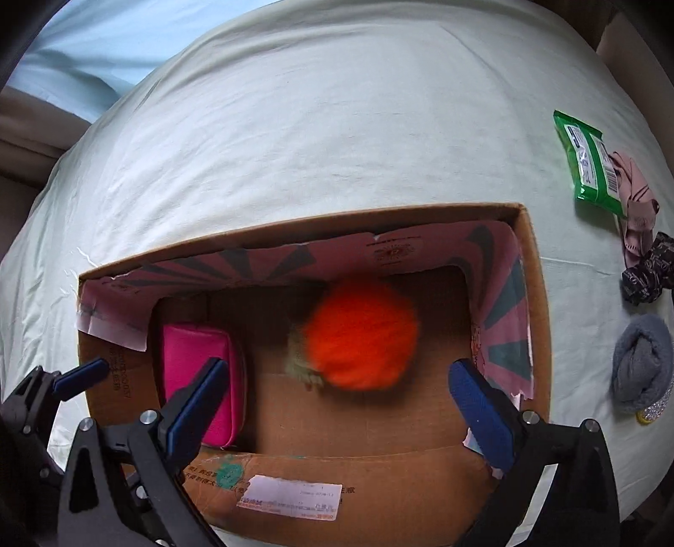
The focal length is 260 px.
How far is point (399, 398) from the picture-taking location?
0.563ft

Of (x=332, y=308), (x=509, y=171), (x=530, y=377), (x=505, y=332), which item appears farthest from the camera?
(x=509, y=171)

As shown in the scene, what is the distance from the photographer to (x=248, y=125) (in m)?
0.247

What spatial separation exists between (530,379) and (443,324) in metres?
0.092

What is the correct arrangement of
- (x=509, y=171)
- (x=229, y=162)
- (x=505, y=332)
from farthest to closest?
(x=229, y=162), (x=509, y=171), (x=505, y=332)

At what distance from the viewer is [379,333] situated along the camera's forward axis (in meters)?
0.141

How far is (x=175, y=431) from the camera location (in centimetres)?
5.9

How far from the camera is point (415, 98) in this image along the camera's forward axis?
21.2 centimetres

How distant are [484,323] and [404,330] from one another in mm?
52

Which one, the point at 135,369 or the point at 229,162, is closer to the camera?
the point at 135,369

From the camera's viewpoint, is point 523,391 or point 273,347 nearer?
point 523,391

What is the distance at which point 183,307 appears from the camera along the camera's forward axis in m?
0.216

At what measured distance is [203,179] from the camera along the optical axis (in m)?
0.246

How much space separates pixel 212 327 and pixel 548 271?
27.3 cm

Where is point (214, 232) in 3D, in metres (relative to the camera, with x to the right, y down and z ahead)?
(-0.118, -0.041, 0.230)

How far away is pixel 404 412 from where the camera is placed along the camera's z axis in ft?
0.555

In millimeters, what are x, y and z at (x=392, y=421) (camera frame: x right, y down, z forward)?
(42, 111, 170)

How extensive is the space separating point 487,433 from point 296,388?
0.499ft

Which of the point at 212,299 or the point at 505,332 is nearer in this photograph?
the point at 505,332

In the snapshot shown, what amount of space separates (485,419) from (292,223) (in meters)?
0.106

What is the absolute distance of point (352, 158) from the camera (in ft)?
0.699

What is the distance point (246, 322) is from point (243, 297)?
0.021 m

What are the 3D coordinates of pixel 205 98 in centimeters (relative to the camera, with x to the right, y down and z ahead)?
(-18.9, -25.8, 27.9)
